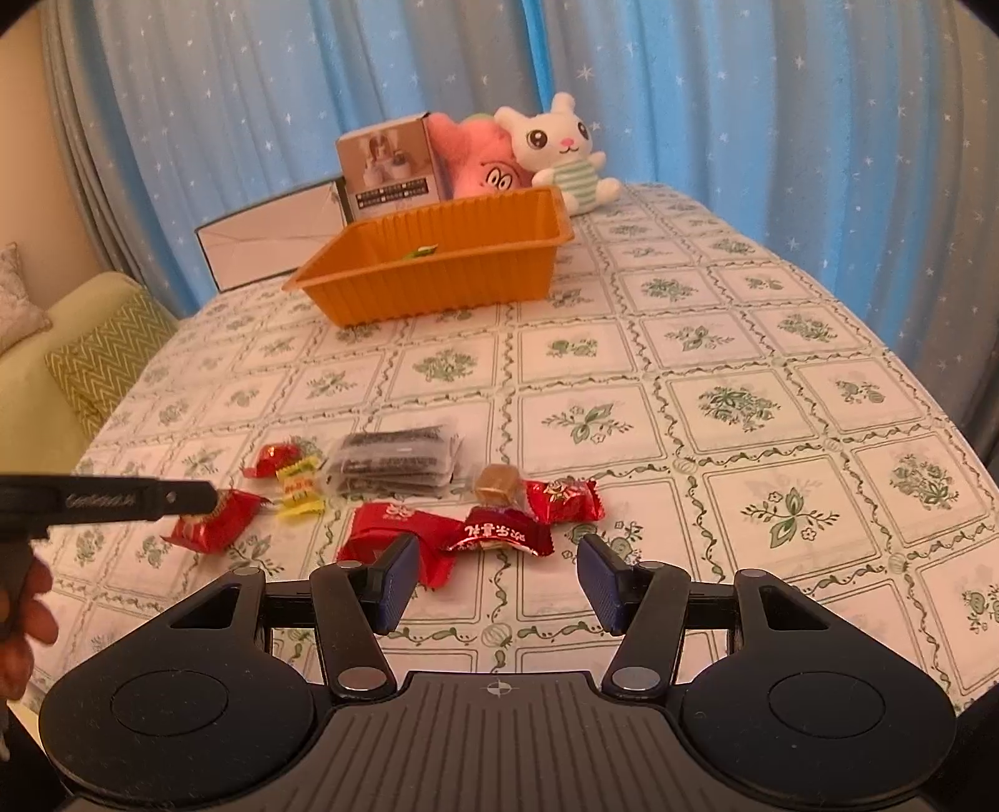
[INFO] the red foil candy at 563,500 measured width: 2.1 cm
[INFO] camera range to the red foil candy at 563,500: 22.3 cm
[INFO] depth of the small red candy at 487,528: 21.7 cm
